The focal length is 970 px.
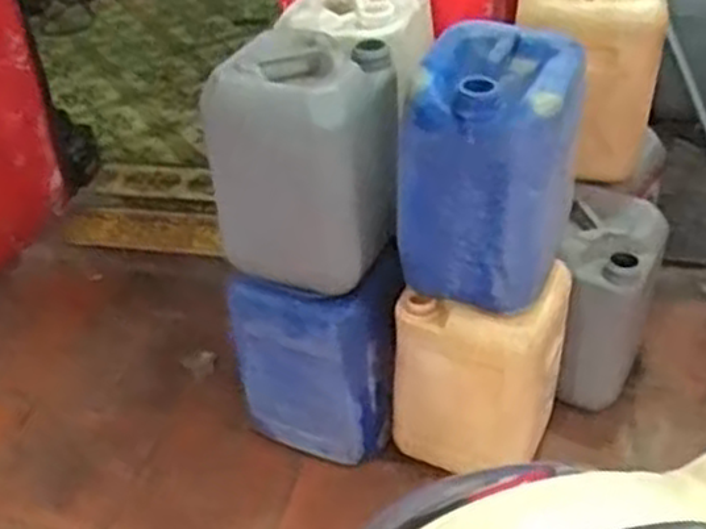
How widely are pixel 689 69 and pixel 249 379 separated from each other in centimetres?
170.8

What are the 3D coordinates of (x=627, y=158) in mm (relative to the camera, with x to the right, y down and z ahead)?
(534, -206, 1900)

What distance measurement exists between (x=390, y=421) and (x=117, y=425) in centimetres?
53.0

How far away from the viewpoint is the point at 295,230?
1564mm

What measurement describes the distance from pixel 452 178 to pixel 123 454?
34.30 inches

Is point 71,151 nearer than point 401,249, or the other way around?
point 401,249

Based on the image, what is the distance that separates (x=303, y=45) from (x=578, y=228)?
0.63 m

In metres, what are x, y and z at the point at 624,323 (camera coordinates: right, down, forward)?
(0.520, 0.112, 1.868)

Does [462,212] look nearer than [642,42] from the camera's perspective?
Yes

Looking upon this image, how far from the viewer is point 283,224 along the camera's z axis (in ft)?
5.12

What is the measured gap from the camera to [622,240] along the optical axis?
5.945 ft

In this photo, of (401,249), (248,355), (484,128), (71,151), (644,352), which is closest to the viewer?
(484,128)

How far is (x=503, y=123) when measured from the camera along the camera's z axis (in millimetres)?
1368

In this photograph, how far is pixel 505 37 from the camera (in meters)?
1.54

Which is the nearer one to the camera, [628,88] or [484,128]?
[484,128]

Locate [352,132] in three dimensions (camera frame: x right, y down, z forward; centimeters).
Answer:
(-0.1, -20.6, 151.1)

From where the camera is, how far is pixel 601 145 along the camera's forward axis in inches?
73.02

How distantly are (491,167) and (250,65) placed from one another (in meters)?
0.43

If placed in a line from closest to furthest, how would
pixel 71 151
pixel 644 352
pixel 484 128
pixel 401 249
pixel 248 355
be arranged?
pixel 484 128 → pixel 401 249 → pixel 248 355 → pixel 644 352 → pixel 71 151

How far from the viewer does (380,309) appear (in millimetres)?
1690

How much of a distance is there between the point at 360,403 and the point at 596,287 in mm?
481

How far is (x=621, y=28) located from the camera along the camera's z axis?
5.669ft

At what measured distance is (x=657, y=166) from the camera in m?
2.07
